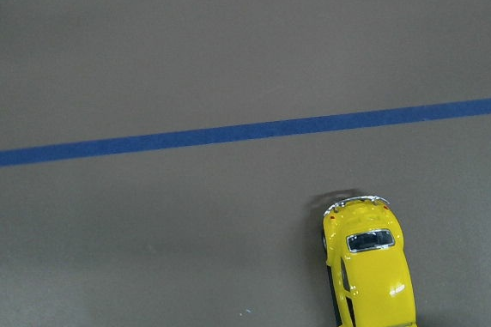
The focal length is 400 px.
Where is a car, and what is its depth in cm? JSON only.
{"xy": [363, 240], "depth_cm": 22.6}
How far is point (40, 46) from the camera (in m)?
0.258
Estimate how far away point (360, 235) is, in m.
0.228
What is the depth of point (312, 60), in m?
0.261
